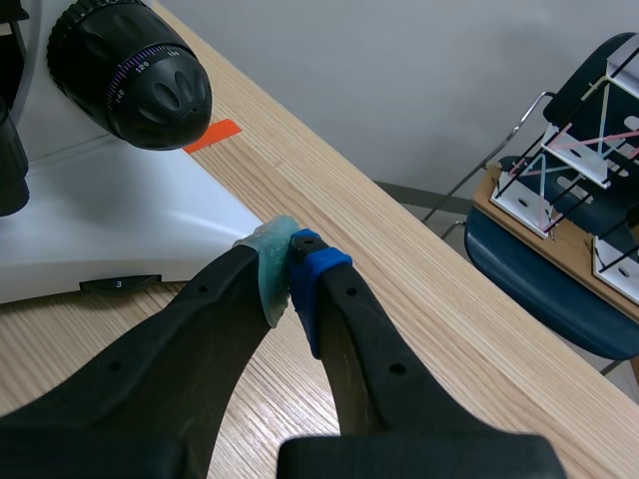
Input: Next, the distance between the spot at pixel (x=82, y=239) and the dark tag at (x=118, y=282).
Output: around 3.6 centimeters
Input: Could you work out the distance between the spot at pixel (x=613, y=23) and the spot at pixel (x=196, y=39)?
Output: around 107.5 centimeters
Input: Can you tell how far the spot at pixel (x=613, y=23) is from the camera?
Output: around 97.6 centimeters
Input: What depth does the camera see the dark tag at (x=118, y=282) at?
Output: around 22.6 centimeters
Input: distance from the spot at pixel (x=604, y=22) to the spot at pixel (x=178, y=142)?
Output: around 122.4 centimeters
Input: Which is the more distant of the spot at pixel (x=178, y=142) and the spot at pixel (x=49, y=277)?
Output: the spot at pixel (x=49, y=277)
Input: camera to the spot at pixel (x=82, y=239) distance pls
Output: around 20.1 centimeters
